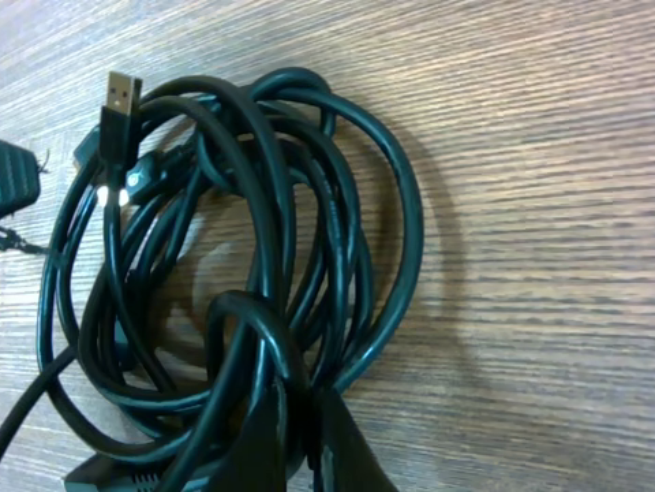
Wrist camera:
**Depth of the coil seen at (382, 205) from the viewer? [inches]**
Maybe 5.6 inches.

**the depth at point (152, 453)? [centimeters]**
Somewhere near 13.0 centimeters.

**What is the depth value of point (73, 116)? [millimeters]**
226 millimeters.

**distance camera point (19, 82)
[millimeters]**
It's about 257 millimeters away.

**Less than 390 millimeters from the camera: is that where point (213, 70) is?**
Yes

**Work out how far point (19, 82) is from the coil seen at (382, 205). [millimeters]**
The distance is about 250 millimeters.

